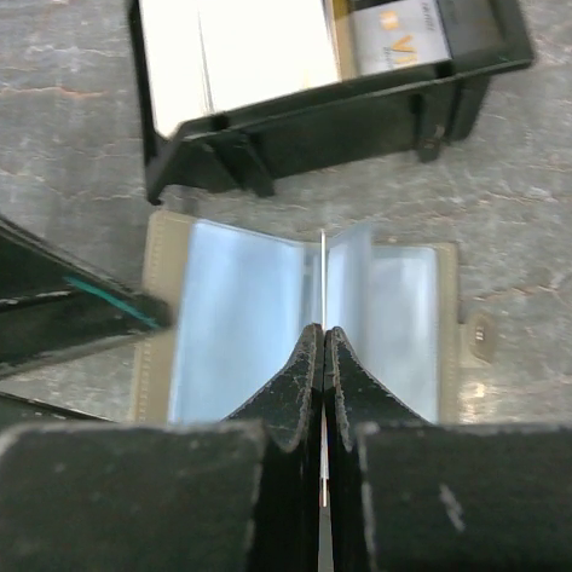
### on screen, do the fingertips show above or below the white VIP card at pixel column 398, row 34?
Below.

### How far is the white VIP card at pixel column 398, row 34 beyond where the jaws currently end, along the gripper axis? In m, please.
Approx. 0.193 meters.

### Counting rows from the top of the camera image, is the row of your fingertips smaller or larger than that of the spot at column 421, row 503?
Smaller.

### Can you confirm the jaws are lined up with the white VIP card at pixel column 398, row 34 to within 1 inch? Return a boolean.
false

